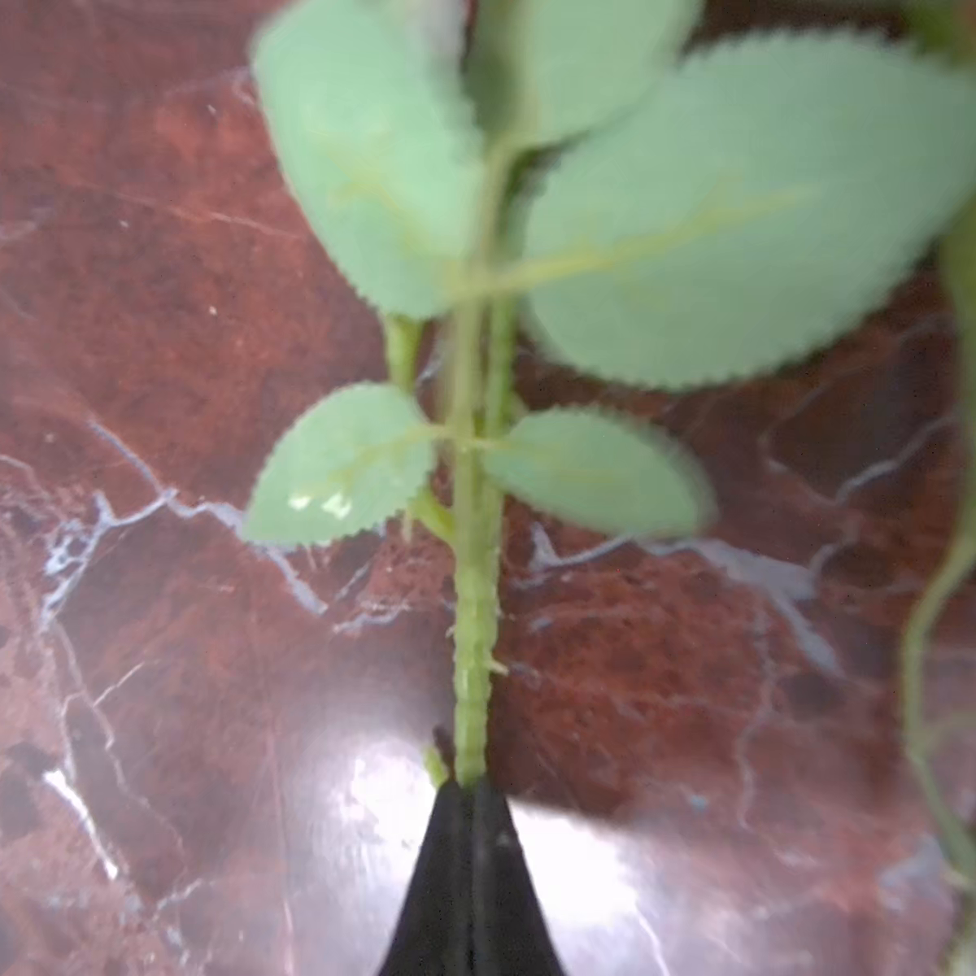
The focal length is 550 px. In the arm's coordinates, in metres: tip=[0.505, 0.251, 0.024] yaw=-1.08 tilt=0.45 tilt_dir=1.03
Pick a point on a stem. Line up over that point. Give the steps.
Stem: pixel (963, 557)
Spot straight below the gripper: (466, 778)
Error right in the picture ~ 0.076 m
Error up in the picture ~ 0.042 m
Picture right, in the arm's axes = (cos(yaw), sin(yaw)) = (cos(-1.08), sin(-1.08)) = (0.471, -0.882)
Picture up, in the arm's axes = (-sin(yaw), cos(yaw)) = (0.882, 0.471)
Move = error right * picture right + error up * picture up = 0.076 * (0.471, -0.882) + 0.042 * (0.882, 0.471) = (0.073, -0.047) m
Goal = tip + move = (0.505, 0.251) + (0.073, -0.047) = (0.578, 0.204) m
Distance to move = sqrt(0.073**2 + (-0.047)**2) = 0.087 m
Already lined up (within 0.02 m)? 0.087 >= 0.02, so no
